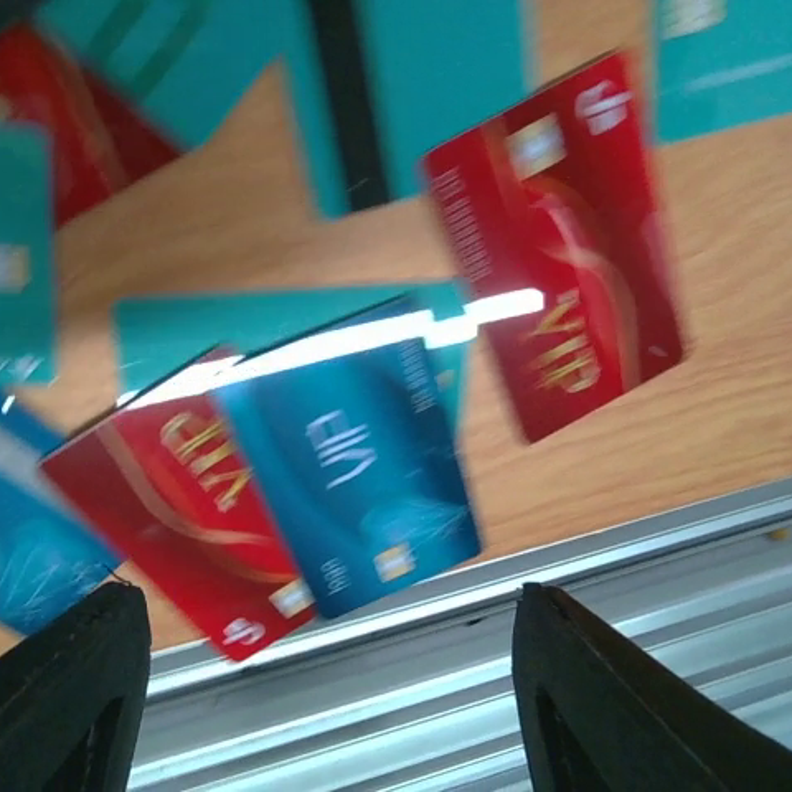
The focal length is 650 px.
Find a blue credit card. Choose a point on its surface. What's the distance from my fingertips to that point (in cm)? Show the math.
Where the fingertips would meet: pixel (330, 620), depth ≈ 9.5 cm
Blue credit card: pixel (344, 436), depth ≈ 16.5 cm
Forward = object depth - fingertip depth = 16.5 - 9.5 = 7.0 cm
Right of the fingertips ≈ 0.4 cm
Down from the fingertips ≈ -2.2 cm
Distance = √(forward² + right² + down²) = √(7.0² + 0.4² + (-2.2)²) = 7.3 cm
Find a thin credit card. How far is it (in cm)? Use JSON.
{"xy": [160, 479], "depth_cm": 15.9}
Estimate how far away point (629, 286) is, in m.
0.167
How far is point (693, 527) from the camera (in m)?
0.224
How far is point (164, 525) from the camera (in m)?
0.164
